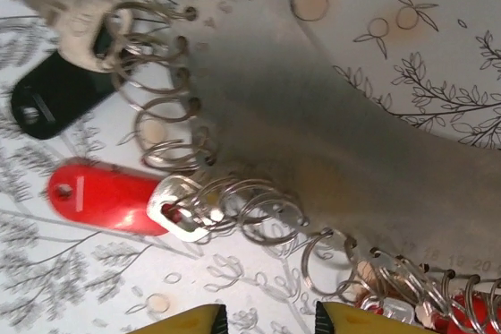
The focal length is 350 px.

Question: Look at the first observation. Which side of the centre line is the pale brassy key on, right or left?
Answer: Left

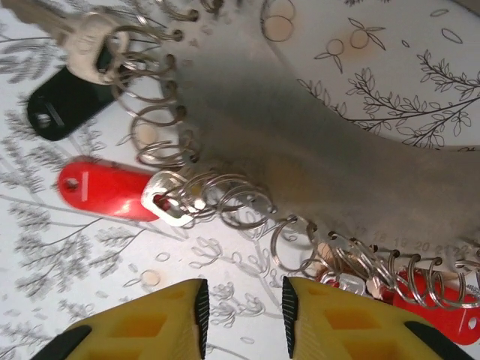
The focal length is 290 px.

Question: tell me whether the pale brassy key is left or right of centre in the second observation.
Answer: Left

